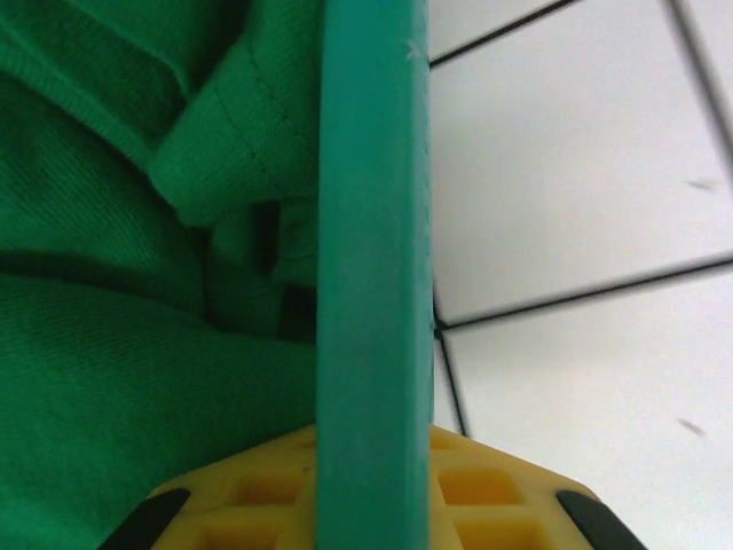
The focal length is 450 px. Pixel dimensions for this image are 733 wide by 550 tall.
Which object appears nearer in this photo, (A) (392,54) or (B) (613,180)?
(A) (392,54)

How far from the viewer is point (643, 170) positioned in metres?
0.14

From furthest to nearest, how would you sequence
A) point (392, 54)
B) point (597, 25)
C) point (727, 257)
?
point (597, 25)
point (727, 257)
point (392, 54)

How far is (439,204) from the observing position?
0.561ft

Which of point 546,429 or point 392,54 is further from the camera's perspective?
point 546,429

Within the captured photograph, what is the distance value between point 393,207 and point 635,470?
0.13m

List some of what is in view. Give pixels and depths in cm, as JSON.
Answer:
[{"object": "teal basket", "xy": [372, 229], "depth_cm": 5.9}]

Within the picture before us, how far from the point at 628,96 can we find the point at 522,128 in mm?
33

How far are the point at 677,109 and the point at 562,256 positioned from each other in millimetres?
56

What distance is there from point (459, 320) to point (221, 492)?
0.12 m

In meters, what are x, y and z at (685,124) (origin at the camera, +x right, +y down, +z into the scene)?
(0.099, -0.047, 0.138)

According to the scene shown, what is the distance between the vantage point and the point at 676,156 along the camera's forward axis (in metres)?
0.14

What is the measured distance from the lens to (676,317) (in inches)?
5.33

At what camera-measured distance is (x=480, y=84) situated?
168 millimetres

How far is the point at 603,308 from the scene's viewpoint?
0.14 meters

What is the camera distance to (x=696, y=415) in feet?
0.43

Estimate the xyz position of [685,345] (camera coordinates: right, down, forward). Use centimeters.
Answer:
(9.6, 2.0, 13.4)

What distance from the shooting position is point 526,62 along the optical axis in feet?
0.53
